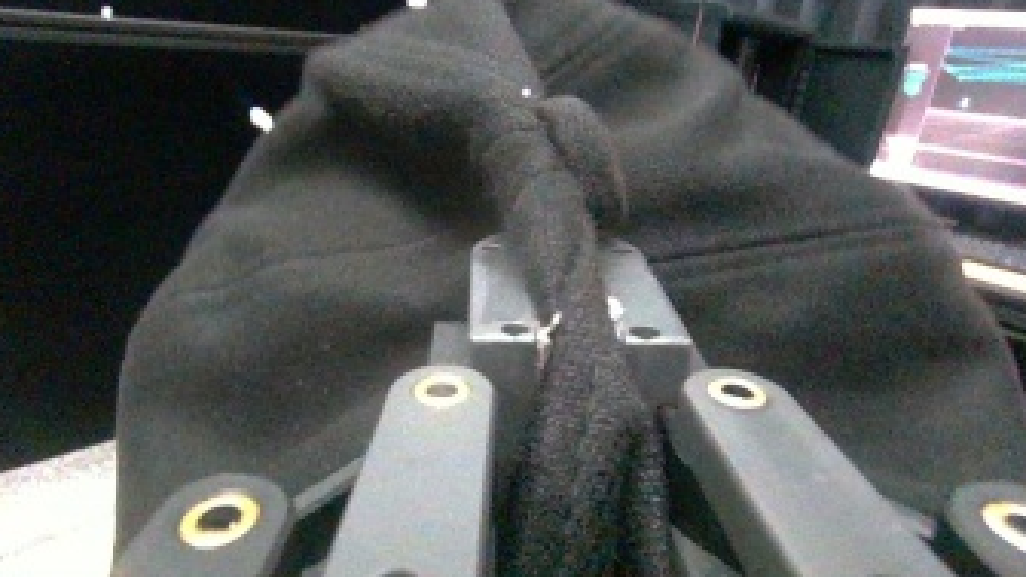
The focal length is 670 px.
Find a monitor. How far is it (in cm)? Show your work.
Position in the image: (1009, 123)
Edges: (1001, 204), (1008, 12)
Apparent span = √((1008 - 1001)² + (204 - 12)²) = 192 px
Actual span ≈ 36.7 cm
Distance = focal length · actual span / apparent span = 670 · 36.7 / 192 = 128.1 cm
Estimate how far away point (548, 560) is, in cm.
7.1
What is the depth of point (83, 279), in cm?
116.3
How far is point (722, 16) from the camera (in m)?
1.444
